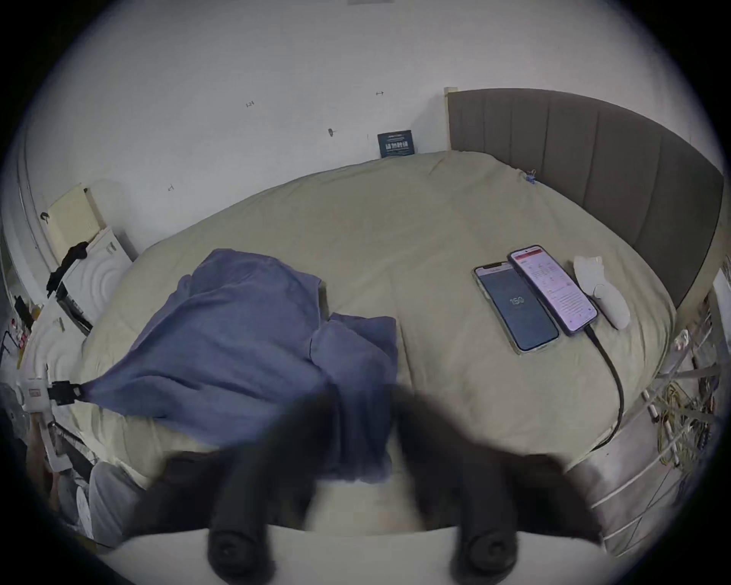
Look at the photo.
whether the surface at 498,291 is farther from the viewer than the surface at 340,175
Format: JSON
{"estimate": false}
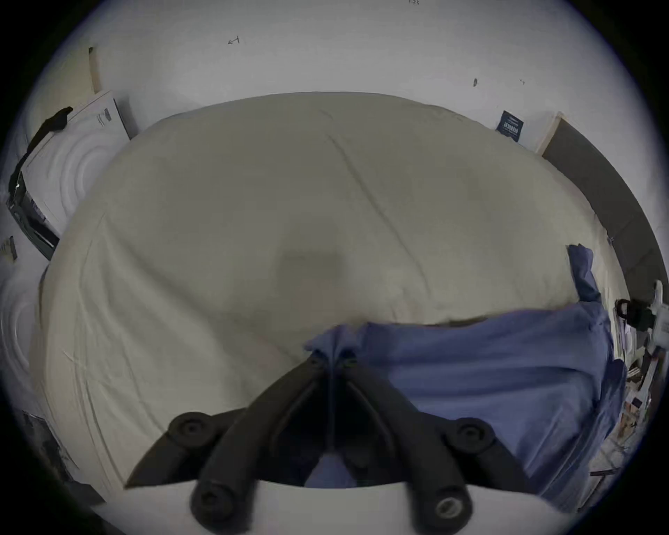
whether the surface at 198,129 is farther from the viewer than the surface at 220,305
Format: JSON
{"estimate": true}
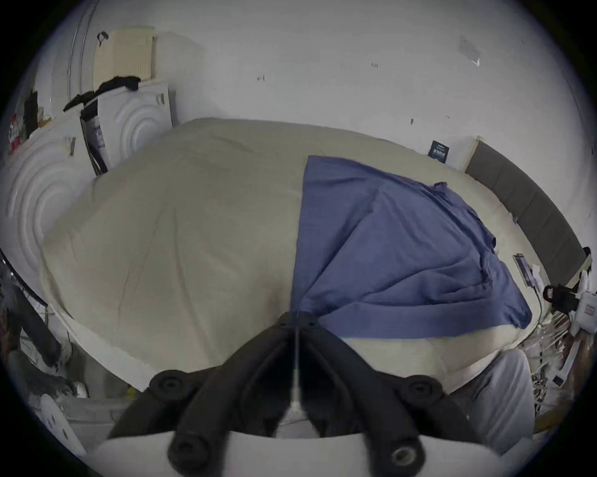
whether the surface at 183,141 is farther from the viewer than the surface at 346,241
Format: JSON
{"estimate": true}
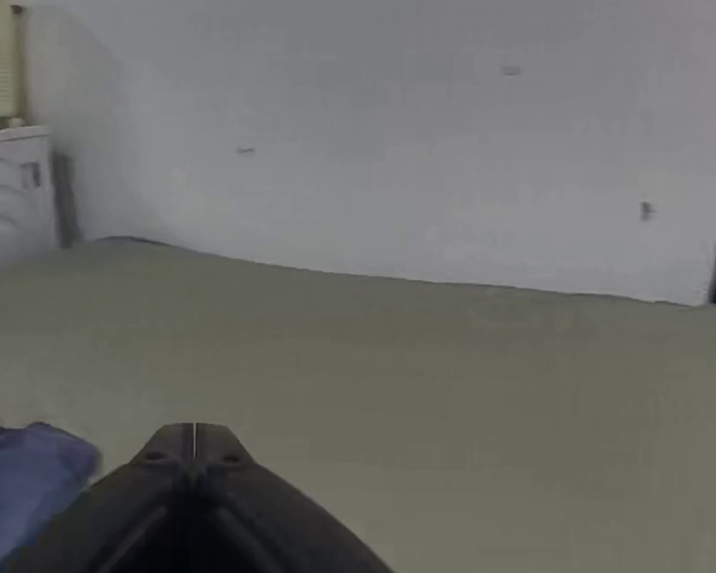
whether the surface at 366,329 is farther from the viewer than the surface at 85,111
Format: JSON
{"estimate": false}
